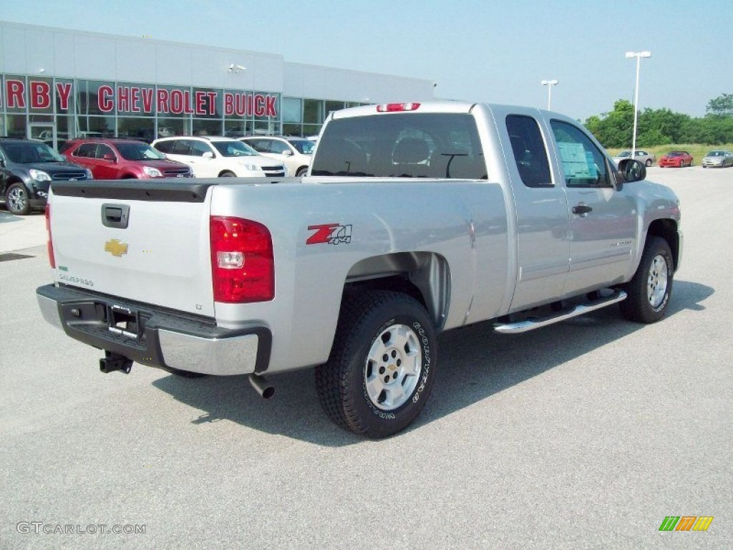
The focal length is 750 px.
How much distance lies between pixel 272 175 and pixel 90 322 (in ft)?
63.6

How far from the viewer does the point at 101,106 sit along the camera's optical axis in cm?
3169

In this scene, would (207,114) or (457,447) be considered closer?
(457,447)

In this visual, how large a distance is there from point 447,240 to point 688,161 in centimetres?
6337

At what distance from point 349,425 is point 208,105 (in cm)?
3351

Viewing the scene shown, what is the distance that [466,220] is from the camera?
188 inches

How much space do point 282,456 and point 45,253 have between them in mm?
9032

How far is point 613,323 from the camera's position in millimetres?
7398

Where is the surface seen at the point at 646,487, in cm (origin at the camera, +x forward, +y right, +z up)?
(385, 144, -109)

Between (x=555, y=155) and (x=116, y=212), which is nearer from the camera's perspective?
(x=116, y=212)

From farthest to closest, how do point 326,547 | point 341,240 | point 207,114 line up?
1. point 207,114
2. point 341,240
3. point 326,547

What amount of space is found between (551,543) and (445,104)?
132 inches

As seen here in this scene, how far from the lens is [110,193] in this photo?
168 inches

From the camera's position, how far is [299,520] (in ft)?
11.5

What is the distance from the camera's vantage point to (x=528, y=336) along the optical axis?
691 centimetres

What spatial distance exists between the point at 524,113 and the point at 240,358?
3.15m

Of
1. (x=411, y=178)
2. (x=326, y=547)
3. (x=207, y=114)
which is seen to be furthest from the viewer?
(x=207, y=114)

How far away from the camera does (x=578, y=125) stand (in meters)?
6.35

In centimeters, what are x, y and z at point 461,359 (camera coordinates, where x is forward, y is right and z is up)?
(613, 77, -69)

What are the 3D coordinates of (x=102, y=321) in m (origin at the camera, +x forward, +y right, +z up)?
(4.37, -1.54, -0.27)

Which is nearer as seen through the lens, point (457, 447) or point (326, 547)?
point (326, 547)

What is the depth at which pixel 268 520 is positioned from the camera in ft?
11.4

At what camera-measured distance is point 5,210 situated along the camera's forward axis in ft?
60.6
